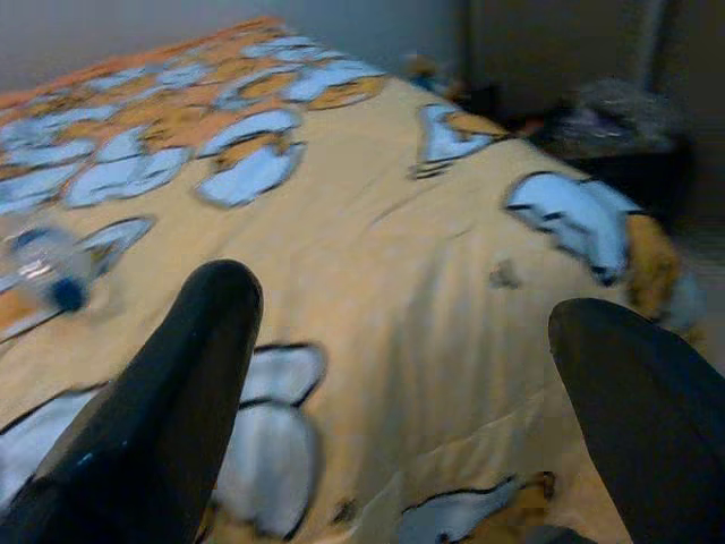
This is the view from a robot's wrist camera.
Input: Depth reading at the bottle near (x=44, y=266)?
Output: 37.9 cm
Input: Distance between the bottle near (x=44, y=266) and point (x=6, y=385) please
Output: 9.7 cm
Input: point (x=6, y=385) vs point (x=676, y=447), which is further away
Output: Point (x=6, y=385)
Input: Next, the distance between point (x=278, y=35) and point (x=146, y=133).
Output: 52.2 cm
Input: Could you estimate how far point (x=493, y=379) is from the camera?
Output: 36.4 cm
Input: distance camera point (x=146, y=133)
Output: 72.3 cm
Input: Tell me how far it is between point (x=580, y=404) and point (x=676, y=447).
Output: 2.6 cm
